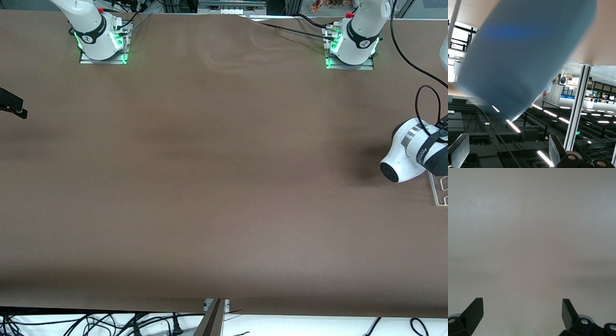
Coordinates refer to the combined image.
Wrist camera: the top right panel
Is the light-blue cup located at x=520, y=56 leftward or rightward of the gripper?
right
